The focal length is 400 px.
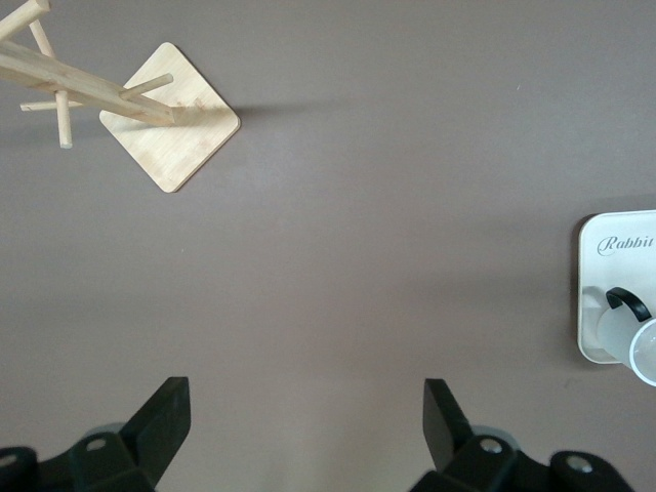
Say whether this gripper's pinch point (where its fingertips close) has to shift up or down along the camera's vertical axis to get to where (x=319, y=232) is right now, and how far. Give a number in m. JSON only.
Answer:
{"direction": "up", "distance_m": 0.090}

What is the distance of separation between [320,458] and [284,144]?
508mm

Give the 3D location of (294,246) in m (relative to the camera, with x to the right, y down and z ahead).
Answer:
(-0.055, -0.006, 0.604)

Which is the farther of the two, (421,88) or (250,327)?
(250,327)

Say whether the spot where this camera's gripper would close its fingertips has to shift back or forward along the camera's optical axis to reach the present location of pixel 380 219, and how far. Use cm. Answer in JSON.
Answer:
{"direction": "forward", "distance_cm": 42.2}

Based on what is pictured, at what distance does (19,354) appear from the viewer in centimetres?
67.8

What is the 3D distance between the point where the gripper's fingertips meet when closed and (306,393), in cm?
50.3

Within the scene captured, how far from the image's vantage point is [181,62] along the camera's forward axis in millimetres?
573

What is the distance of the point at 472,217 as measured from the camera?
573 mm

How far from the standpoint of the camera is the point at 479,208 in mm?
570

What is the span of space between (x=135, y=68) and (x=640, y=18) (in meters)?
0.697

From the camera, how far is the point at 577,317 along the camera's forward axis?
1.899 feet

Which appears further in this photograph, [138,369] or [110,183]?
[138,369]

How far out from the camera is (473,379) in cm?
60.9

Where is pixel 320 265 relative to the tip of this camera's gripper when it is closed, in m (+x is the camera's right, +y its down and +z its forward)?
(-0.006, -0.039, 0.441)

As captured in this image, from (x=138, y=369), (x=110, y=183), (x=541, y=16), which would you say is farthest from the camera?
(x=138, y=369)

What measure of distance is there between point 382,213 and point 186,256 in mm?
313

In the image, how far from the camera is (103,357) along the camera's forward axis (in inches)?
26.16

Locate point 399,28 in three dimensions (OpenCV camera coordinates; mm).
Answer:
(94, -307, 545)

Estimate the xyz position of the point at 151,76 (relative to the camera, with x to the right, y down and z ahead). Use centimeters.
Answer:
(-26.5, -25.6, 58.0)

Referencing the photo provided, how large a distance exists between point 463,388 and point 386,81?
18.61 inches

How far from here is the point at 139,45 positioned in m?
0.582

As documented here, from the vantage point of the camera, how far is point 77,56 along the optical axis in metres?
0.593

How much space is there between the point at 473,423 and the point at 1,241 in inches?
32.25

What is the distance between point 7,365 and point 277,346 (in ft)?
1.577

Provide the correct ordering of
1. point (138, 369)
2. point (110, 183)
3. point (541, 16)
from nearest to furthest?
1. point (541, 16)
2. point (110, 183)
3. point (138, 369)

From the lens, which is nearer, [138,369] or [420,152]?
[420,152]
